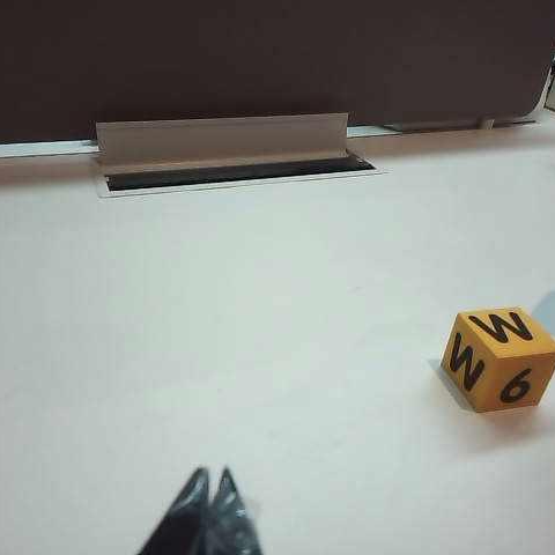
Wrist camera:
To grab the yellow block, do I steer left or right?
right
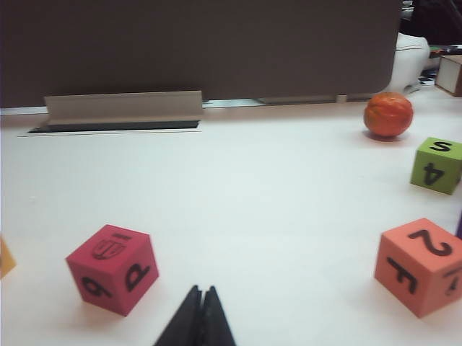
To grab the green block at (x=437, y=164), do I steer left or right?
right
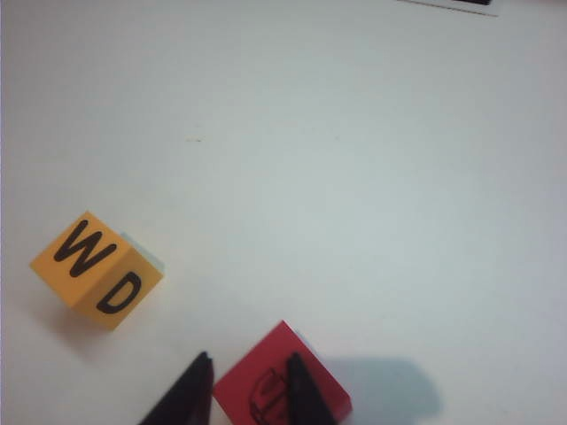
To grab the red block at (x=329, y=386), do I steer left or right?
right
